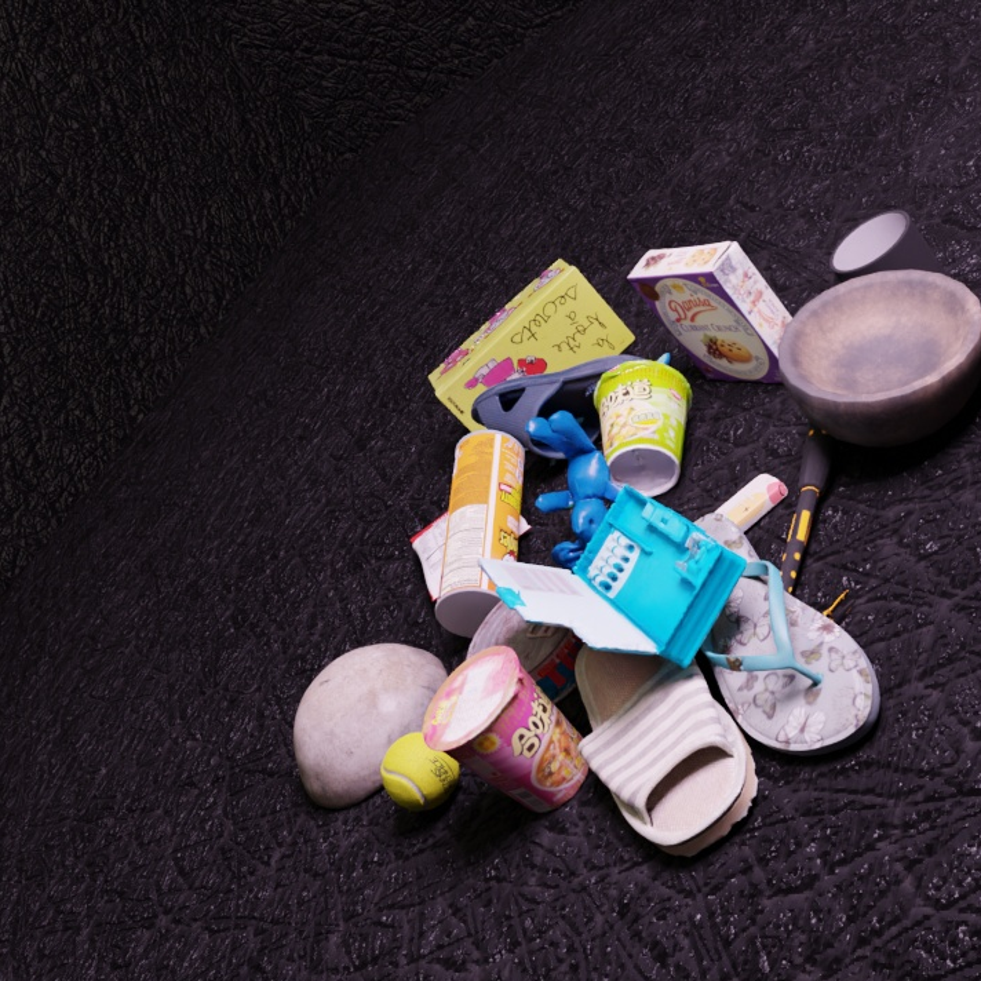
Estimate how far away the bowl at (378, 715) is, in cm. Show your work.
Edges: (418, 648), (314, 802)
Real size parallel to the image plane ≈ 18.0 cm
Size in the image = √((418 - 314)² + (802 - 648)²) = 186 px
Focal length ≈ 1260 px
Depth = focal length · real size / size in the image = 1260 · 18.0 / 186 = 121.9 cm
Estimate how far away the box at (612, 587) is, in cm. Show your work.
Edges: (486, 559), (685, 666)
Real size parallel to the image plane ≈ 17.8 cm
Size in the image = √((685 - 486)² + (666 - 559)²) = 226 px
Depth = focal length · real size / size in the image = 1260 · 17.8 / 226 = 99.2 cm
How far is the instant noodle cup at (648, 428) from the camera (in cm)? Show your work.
Edges: (646, 360), (646, 496)
Real size parallel to the image plane ≈ 13.2 cm
Size in the image = 496 - 360 = 136 px
Depth = focal length · real size / size in the image = 1260 · 13.2 / 136 = 122.3 cm
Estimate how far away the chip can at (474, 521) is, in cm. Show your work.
Edges: (496, 430), (467, 638)
Real size parallel to the image plane ≈ 21.2 cm
Size in the image = √((496 - 467)² + (638 - 430)²) = 210 px
Depth = focal length · real size / size in the image = 1260 · 21.2 / 210 = 127.2 cm
